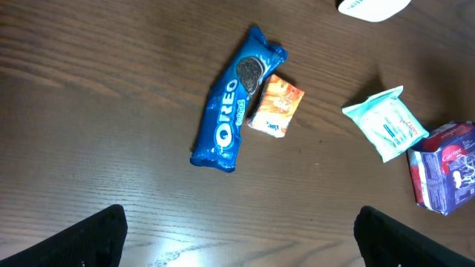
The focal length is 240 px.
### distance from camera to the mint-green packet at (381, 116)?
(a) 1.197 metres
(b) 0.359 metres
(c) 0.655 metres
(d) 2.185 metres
(b)

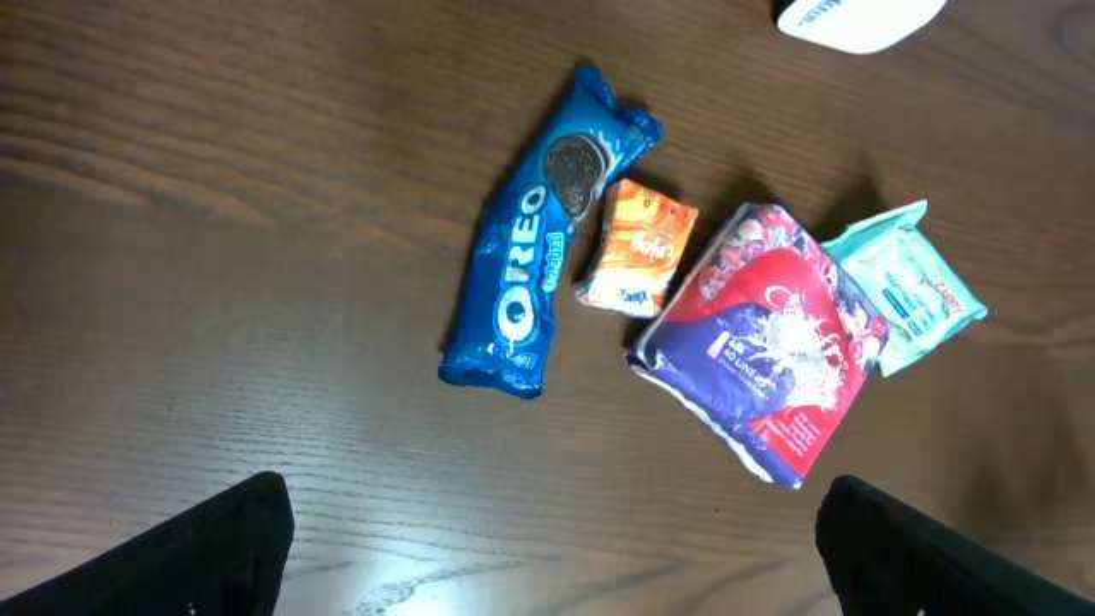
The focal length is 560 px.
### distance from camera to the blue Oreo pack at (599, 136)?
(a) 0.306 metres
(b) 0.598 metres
(a)

